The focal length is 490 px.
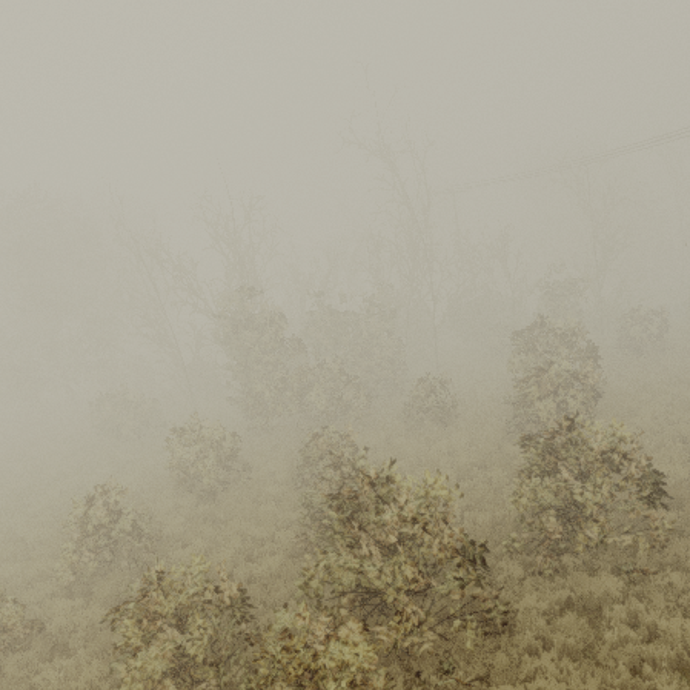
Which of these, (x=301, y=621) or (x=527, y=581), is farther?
(x=527, y=581)

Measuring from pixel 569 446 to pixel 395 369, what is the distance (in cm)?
1556

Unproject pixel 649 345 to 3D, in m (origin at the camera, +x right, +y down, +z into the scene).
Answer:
(16.59, 0.13, 26.82)

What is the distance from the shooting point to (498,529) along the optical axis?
36.1ft

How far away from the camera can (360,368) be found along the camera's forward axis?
23564mm

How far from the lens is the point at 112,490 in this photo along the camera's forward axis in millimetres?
11840

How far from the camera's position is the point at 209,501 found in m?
14.7

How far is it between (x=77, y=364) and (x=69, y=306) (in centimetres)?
376

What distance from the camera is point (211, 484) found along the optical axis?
14398 mm

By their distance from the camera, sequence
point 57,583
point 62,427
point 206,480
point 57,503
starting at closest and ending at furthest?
point 57,583 → point 206,480 → point 57,503 → point 62,427

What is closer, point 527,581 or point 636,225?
point 527,581

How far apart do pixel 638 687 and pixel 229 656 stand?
585 cm

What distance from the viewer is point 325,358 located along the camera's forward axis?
20055 mm

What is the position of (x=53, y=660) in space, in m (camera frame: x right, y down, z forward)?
(-5.51, 5.97, 8.89)

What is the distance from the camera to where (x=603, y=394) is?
19.2m

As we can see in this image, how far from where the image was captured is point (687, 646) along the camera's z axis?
6.76m

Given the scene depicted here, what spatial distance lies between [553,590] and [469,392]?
13.6 meters

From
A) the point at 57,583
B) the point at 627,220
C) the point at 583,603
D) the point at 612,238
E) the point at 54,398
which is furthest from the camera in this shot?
the point at 627,220

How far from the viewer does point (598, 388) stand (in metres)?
18.3

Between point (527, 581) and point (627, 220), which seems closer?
point (527, 581)

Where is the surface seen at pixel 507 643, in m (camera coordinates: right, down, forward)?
(2.42, 4.47, 7.02)
